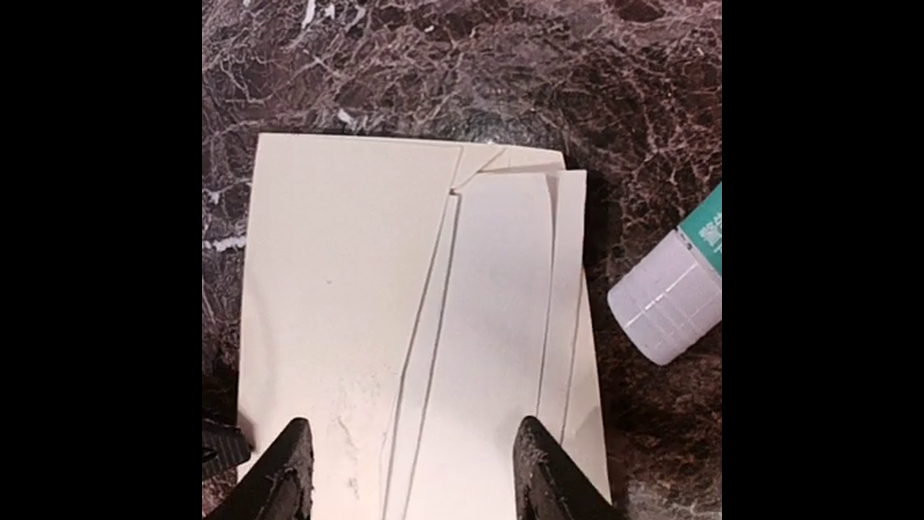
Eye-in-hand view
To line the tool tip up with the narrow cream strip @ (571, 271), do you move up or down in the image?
up
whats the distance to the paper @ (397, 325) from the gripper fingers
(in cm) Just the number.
5.7
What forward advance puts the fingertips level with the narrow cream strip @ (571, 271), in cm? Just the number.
3.8
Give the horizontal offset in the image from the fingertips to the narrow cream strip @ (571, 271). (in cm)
4.2 to the right
